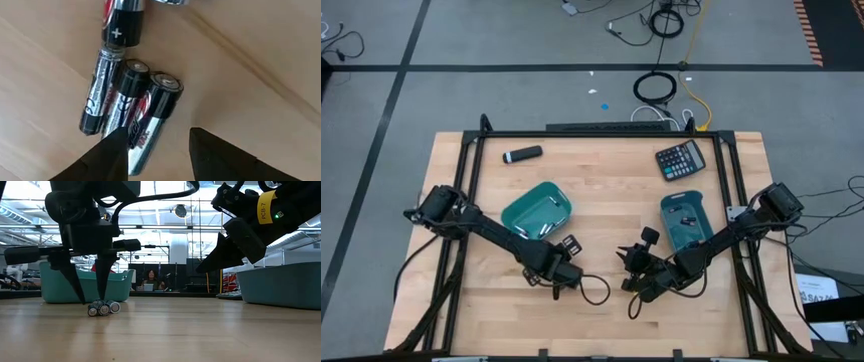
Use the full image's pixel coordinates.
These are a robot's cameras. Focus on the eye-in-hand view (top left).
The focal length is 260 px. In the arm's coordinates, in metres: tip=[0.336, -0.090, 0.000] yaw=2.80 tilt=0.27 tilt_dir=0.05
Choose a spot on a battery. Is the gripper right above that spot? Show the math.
Battery: pixel (150, 117)
Where the gripper would land: (168, 128)
Error right in the image ≈ -0.006 m
Error up in the image ≈ 0.013 m
Image right, in the arm's axes = (cos(yaw), sin(yaw)) = (cos(2.80), sin(2.80)) = (-0.942, 0.335)
Image up, in the arm's axes = (-sin(yaw), cos(yaw)) = (-0.335, -0.942)
Move = error right × image right + error up × image up = -0.006 × (-0.942, 0.335) + 0.013 × (-0.335, -0.942) = (0.001, -0.014) m
Goal = tip + move = (0.336, -0.090) + (0.001, -0.014) = (0.337, -0.104) m
Distance to move = √(0.001² + (-0.014)²) = 0.014 m
Lined up (within 0.02 m)? 0.014 < 0.02, so yes
